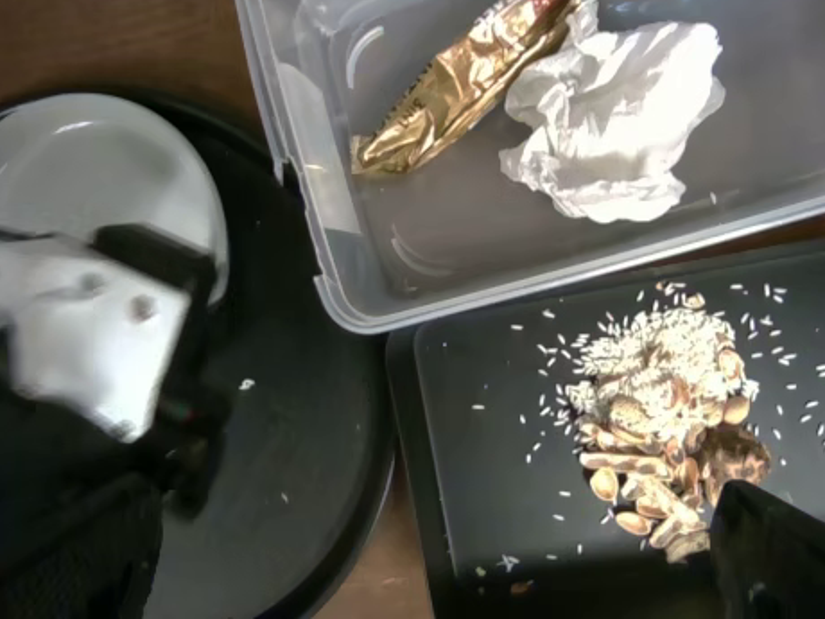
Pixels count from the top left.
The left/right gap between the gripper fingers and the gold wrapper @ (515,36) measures 0.042 m right.
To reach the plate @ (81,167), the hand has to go left.
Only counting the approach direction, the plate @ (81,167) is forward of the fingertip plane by 0.281 m.
